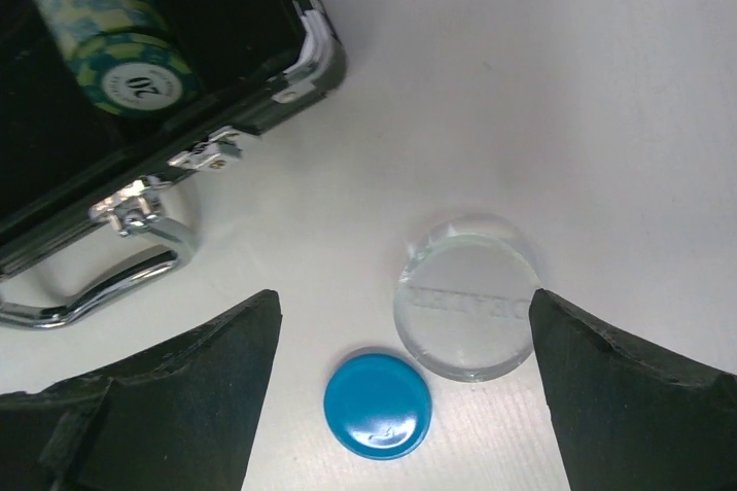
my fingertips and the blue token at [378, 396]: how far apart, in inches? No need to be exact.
3 inches
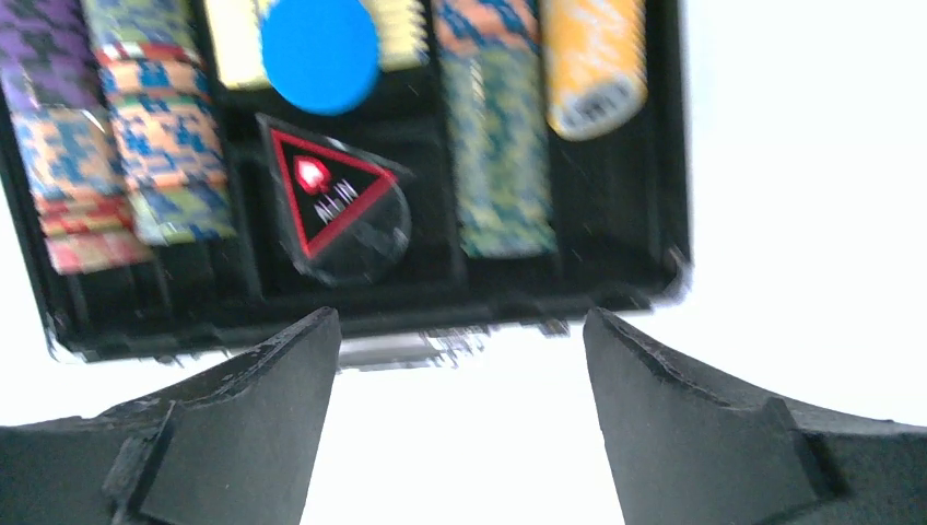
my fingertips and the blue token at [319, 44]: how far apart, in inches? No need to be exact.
5 inches
